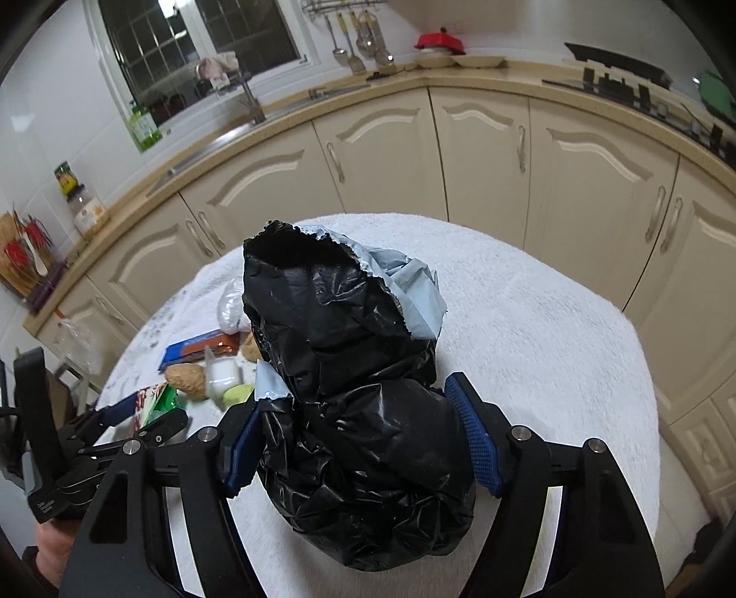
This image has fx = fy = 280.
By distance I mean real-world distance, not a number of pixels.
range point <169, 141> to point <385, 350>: 51.5 inches
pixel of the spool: Spool not found
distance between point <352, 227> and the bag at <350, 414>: 9.3 inches
